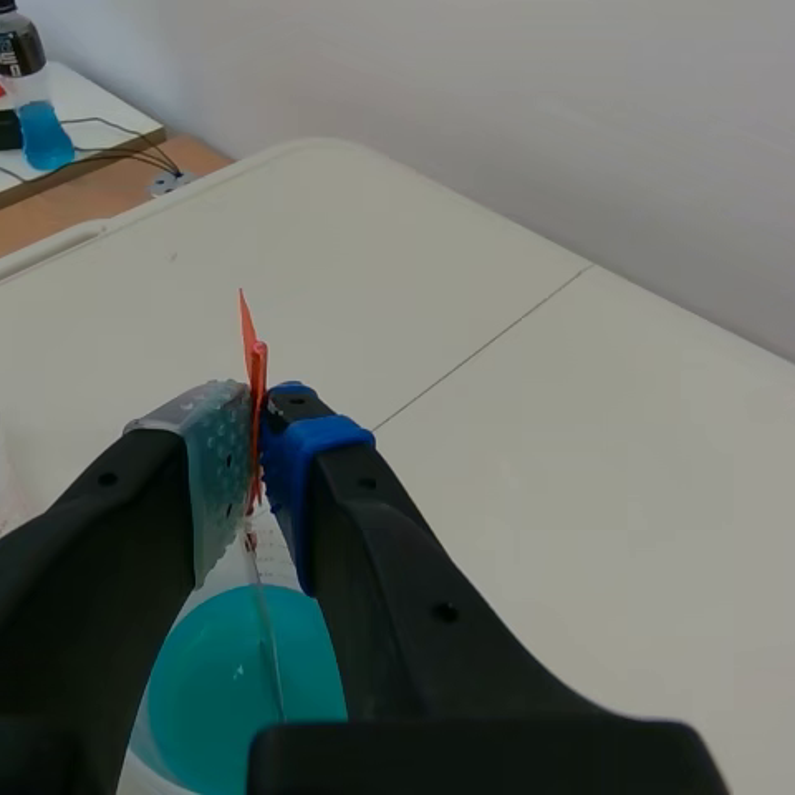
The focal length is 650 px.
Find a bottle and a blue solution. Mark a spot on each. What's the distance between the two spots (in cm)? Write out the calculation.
Bottle: at (9, 33), depth ≈ 79.2 cm
Blue solution: at (47, 144), depth ≈ 92.0 cm
Offset in the image plane ≈ 9.0 cm
Depth offset = 92.0 − 79.2 = 12.8 cm
Total distance = √(offset in the image plane² + depth offset²) = √(9.0² + 12.8²) = 15.6 cm
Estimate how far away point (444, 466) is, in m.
0.328
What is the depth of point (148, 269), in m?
0.437
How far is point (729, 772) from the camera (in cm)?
23.6
